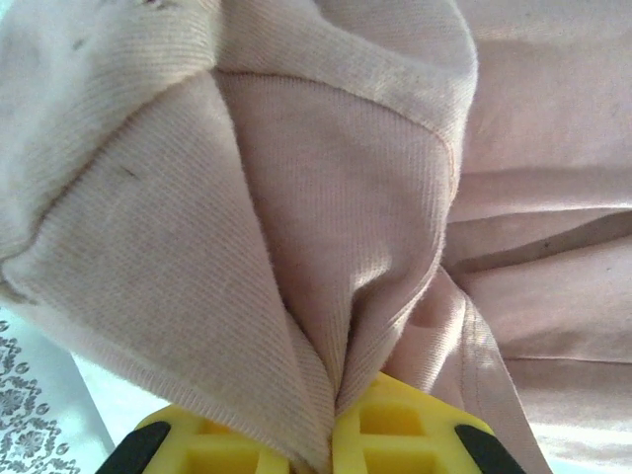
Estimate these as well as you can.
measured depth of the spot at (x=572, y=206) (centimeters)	14.1
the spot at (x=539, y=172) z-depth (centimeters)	14.5
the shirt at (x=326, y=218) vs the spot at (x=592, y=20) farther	spot at (x=592, y=20)
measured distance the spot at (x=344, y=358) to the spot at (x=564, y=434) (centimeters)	15.5
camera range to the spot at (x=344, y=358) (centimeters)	6.8
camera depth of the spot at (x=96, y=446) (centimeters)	53.0
